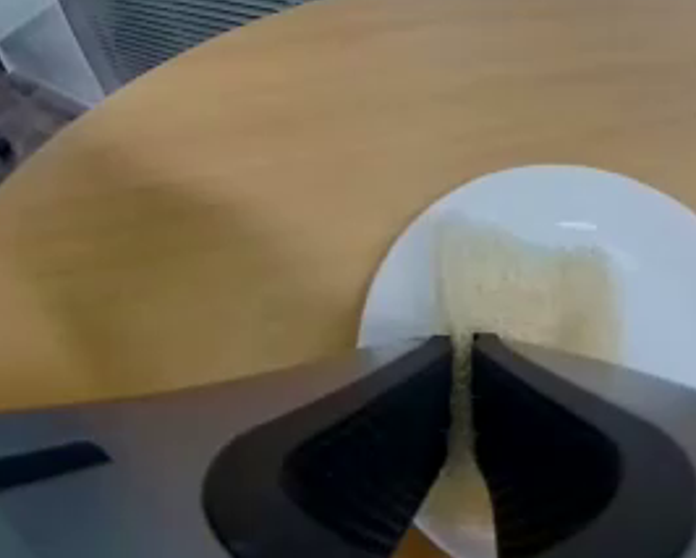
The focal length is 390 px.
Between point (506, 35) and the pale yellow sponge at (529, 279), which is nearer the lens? The pale yellow sponge at (529, 279).
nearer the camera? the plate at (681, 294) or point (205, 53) The plate at (681, 294).
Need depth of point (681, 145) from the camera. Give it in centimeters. ~15.4 cm.
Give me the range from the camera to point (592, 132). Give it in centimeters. ~16.7 cm.
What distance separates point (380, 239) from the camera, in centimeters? ~16.2 cm.
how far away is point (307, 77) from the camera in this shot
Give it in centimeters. ~21.7 cm.
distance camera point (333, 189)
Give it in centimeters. ~17.7 cm.
